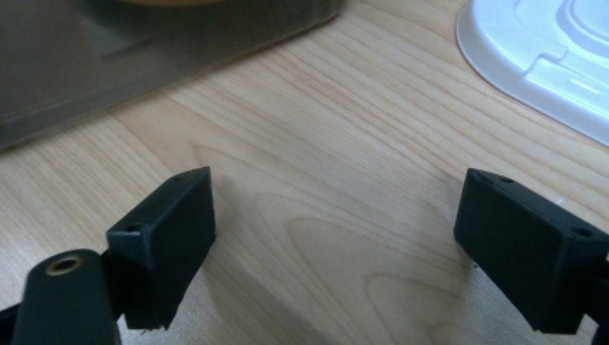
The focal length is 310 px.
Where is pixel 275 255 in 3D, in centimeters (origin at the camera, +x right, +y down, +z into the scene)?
(-0.9, 2.6, 9.8)

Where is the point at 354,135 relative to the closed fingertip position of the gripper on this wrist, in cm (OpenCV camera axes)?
(1.0, -2.0, 0.6)

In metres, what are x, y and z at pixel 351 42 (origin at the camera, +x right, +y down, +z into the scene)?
(0.022, -0.059, 0.142)

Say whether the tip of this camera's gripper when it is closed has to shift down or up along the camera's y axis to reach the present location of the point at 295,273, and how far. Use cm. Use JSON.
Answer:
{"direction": "down", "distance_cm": 2.4}

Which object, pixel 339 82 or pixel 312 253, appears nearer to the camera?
pixel 312 253

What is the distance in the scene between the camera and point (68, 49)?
106mm

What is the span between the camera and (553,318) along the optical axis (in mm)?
62

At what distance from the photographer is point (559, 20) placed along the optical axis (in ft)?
0.452

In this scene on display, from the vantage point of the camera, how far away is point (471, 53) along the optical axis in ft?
0.440

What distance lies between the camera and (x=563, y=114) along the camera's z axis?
0.390 feet

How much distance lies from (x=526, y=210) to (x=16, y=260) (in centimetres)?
14.2

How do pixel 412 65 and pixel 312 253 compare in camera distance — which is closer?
pixel 312 253

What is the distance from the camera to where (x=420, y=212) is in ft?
0.341

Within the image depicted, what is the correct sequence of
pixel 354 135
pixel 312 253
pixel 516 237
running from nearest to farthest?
pixel 516 237
pixel 312 253
pixel 354 135

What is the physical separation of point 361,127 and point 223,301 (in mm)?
77

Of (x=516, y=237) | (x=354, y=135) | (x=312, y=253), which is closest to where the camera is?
(x=516, y=237)

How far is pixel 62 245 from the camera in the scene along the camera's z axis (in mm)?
100

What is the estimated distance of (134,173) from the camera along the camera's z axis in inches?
4.41

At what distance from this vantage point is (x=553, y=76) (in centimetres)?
11.8

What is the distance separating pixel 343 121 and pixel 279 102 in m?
0.027

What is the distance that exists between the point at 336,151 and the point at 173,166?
60mm

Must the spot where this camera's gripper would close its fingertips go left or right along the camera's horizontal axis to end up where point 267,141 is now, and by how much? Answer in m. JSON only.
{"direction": "left", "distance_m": 0.022}

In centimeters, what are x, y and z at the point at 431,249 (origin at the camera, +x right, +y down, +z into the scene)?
(4.0, 2.4, 9.8)

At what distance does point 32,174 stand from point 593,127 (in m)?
0.206

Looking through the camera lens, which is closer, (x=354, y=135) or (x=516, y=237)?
(x=516, y=237)

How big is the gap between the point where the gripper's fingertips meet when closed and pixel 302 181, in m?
0.010

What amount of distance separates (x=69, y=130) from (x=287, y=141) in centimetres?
8.6
